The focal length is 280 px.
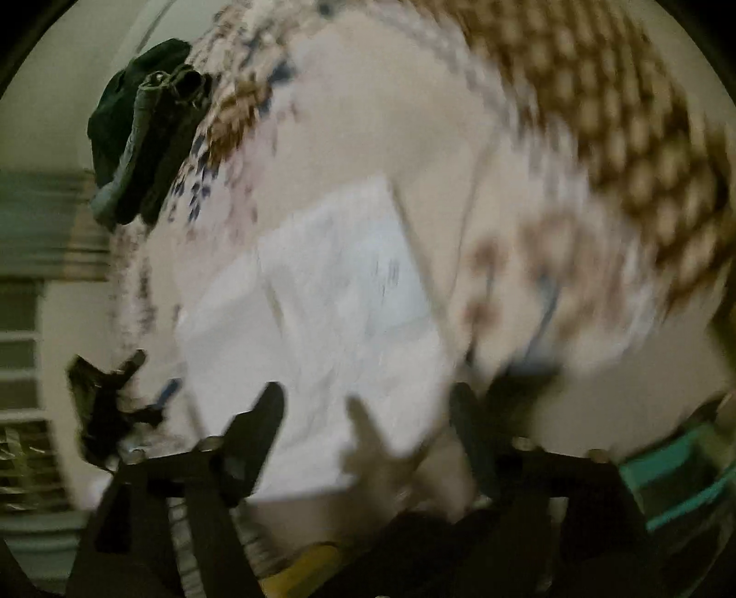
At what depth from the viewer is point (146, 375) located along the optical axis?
0.365 meters

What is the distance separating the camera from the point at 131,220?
413mm

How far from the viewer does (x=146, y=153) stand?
31.8 centimetres
